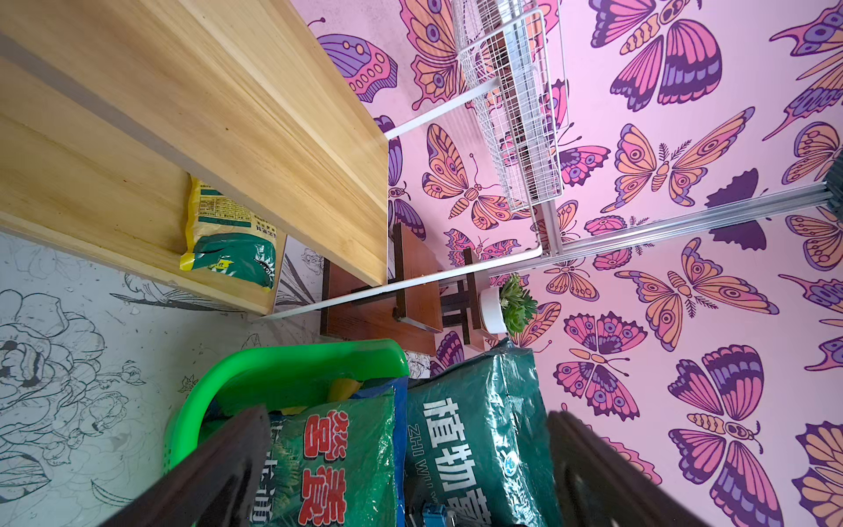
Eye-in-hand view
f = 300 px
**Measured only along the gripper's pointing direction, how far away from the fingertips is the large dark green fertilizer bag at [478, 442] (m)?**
approximately 0.095 m

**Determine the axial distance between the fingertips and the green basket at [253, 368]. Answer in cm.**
approximately 14.5 cm

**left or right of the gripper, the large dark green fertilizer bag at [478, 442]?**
right

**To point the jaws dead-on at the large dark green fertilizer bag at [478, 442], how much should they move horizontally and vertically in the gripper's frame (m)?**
right by 0.060 m, down by 0.155 m

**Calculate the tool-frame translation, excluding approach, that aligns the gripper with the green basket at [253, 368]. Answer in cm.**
left by 14.7 cm, down by 12.6 cm

